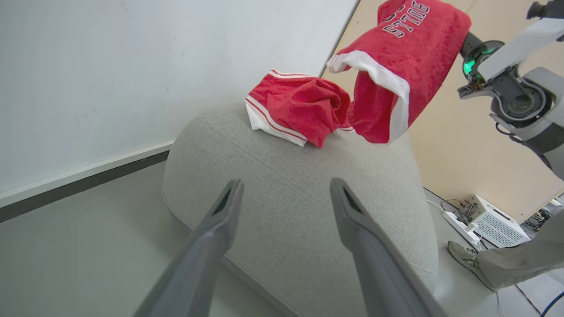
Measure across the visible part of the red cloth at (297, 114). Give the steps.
True size ≈ 13.5 cm
Endpoints: (291, 141), (307, 75)
Size in pixels = √((307 - 291)² + (141 - 75)²) = 68 px
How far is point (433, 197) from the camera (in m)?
1.414
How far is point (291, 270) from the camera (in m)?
0.370
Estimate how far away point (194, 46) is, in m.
0.566
